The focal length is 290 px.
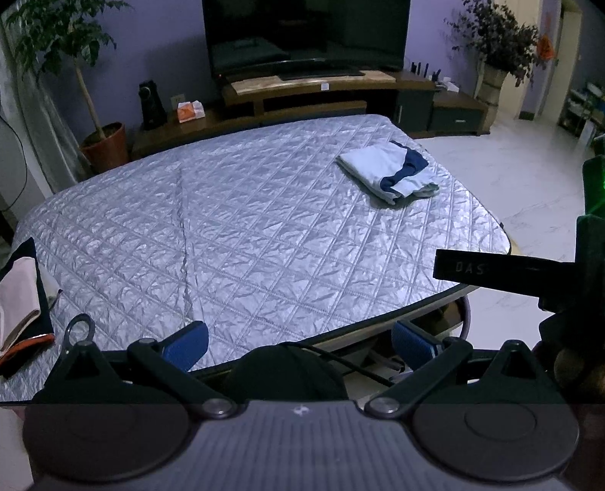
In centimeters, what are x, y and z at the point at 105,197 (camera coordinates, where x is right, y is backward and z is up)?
(-48.6, -56.5, 12.3)

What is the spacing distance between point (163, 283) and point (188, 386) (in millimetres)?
393

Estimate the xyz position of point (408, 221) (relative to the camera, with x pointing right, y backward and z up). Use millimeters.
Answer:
(198, -500, 47)

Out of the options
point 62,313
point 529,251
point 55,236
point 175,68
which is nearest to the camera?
point 62,313

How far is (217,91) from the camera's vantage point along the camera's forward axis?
1261 millimetres

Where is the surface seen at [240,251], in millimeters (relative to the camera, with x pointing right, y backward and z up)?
(-102, -453, -10)

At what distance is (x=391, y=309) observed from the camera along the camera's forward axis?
1.253ft

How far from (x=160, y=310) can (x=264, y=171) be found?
0.368 meters

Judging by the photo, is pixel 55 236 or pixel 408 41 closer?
pixel 55 236

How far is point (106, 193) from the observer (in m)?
0.579

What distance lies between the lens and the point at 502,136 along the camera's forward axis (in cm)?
159.8

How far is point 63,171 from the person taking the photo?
868 mm

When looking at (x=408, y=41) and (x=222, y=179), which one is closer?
(x=222, y=179)

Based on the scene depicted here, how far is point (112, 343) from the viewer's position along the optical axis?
32.9cm

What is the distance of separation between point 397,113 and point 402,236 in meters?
1.091

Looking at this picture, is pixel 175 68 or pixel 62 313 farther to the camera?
pixel 175 68

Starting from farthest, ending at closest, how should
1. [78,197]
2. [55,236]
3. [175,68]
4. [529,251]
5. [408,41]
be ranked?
[408,41]
[175,68]
[529,251]
[78,197]
[55,236]

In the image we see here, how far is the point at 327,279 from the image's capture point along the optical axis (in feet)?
1.368

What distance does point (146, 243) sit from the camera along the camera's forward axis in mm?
464

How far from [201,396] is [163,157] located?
75.7 cm

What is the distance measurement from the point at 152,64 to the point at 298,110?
30.85 inches

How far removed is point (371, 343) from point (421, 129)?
1.342 metres

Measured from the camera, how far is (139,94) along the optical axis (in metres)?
0.965
